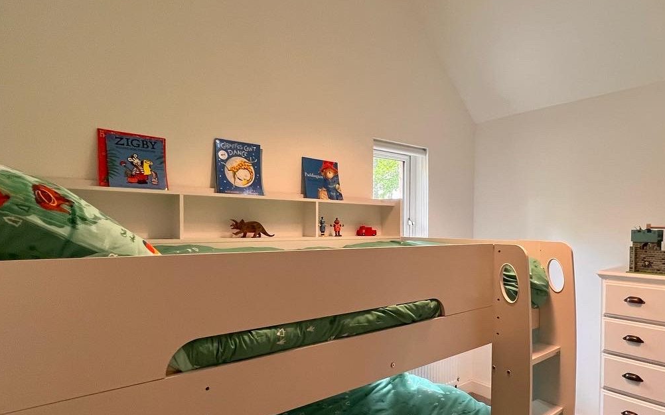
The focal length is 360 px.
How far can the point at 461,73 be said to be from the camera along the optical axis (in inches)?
116

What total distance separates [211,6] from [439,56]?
176 cm

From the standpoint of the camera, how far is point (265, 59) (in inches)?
85.9

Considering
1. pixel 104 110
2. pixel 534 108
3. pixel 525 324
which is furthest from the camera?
pixel 534 108

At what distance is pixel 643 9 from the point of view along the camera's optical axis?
1.96 m

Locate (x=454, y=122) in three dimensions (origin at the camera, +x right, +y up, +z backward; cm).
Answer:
(105, 71, -308)

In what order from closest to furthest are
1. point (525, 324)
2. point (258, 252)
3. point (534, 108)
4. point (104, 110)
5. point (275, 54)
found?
point (258, 252) < point (525, 324) < point (104, 110) < point (275, 54) < point (534, 108)

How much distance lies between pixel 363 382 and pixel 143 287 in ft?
1.85

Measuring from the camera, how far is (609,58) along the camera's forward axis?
2.23m

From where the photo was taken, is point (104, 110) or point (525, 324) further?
point (104, 110)

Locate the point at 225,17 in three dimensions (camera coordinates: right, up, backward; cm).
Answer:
(-54, 98, -206)

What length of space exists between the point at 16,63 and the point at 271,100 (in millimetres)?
1068

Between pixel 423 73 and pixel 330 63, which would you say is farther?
pixel 423 73

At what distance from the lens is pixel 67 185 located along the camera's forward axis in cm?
160

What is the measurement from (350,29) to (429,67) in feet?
2.55

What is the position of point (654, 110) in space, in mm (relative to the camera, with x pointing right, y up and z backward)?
(2015, 602, -2156)

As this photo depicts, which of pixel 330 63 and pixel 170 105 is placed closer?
pixel 170 105

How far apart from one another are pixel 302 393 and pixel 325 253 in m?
0.33

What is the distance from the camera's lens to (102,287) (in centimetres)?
62

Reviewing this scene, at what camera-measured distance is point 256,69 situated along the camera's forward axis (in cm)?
215

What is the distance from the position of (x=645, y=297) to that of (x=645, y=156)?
98 centimetres

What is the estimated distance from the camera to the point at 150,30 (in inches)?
73.6

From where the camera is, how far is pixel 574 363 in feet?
4.45
